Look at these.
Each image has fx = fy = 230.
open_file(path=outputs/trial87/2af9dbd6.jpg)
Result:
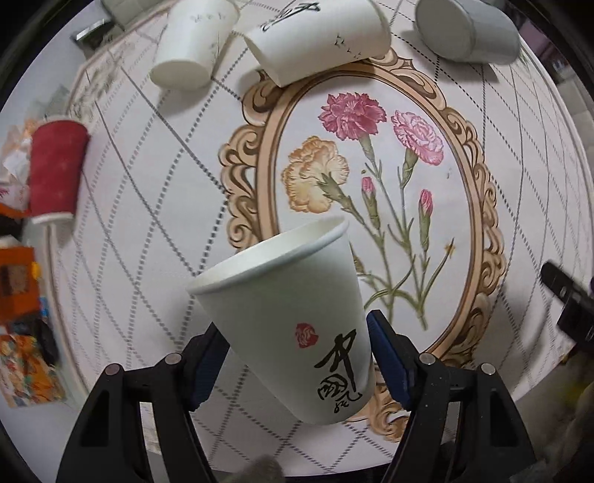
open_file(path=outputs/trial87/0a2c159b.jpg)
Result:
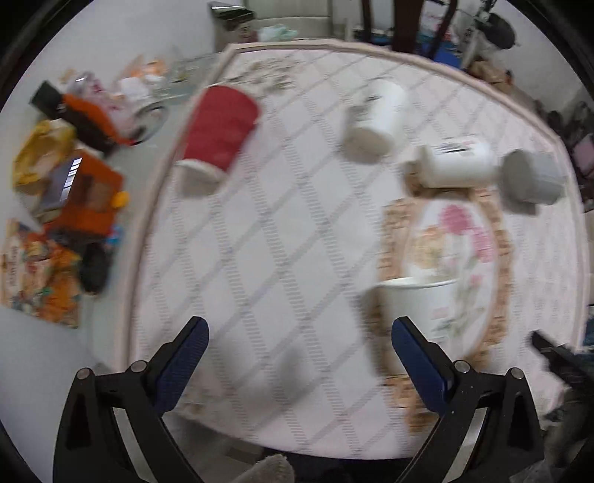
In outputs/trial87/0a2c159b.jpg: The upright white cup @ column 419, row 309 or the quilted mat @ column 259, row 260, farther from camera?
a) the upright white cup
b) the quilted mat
b

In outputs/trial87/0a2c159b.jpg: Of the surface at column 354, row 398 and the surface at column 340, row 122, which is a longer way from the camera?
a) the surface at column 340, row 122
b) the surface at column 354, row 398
a

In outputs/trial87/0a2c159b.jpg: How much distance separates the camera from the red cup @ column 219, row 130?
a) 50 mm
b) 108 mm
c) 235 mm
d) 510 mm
c

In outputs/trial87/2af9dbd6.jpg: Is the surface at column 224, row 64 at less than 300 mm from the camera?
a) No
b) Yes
b

